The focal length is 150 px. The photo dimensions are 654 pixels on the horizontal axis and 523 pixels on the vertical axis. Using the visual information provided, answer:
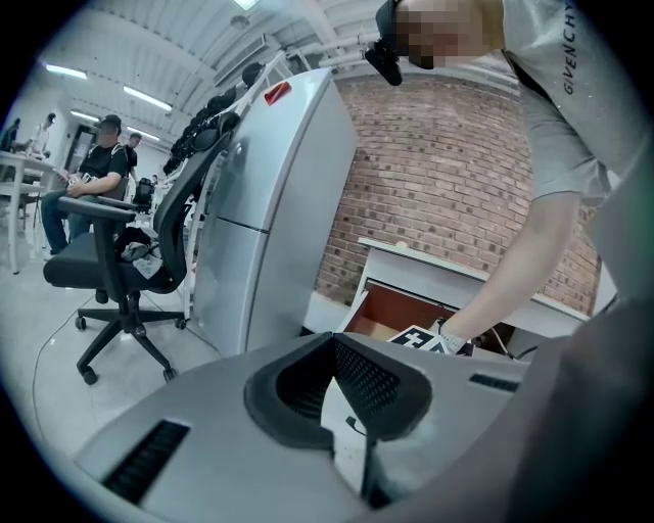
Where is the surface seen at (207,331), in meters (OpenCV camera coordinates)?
(-0.650, 0.391, 0.659)

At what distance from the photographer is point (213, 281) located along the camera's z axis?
62.3 centimetres

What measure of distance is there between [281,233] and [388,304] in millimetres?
470

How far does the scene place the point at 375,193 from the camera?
0.925 meters

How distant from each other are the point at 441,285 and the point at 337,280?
2.387 feet

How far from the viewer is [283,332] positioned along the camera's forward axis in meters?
0.847

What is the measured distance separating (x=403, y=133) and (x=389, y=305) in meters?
1.164

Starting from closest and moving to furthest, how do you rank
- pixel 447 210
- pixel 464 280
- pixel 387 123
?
pixel 464 280 → pixel 447 210 → pixel 387 123

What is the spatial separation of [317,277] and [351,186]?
67.6 cm

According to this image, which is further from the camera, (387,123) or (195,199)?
(387,123)

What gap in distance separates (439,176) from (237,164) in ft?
3.662

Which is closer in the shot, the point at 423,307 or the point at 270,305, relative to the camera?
the point at 423,307

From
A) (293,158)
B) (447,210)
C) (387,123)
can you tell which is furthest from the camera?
(387,123)

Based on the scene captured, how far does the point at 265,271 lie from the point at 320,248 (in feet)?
1.352

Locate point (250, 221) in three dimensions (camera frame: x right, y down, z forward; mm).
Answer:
(-283, -138, 517)

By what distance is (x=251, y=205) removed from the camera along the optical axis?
52.1cm

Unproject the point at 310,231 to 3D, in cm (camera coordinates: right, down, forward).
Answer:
(-9.6, -14.2, 77.9)

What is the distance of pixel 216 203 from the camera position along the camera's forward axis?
25.45 inches

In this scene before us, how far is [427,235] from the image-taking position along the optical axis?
2.586 ft

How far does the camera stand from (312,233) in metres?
0.800

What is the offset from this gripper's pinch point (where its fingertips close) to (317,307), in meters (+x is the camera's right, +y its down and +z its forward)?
(-0.089, 0.293, 0.943)

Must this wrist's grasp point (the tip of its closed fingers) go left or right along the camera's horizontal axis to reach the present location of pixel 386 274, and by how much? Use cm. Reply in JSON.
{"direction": "right", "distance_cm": 14.1}

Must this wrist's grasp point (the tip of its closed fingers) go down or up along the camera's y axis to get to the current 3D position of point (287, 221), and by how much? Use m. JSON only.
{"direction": "up", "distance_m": 0.209}

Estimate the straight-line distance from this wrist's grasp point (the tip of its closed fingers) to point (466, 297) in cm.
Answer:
37.0

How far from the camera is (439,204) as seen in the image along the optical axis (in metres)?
0.759

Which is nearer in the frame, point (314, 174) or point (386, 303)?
point (386, 303)

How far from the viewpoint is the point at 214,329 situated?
2.068 feet
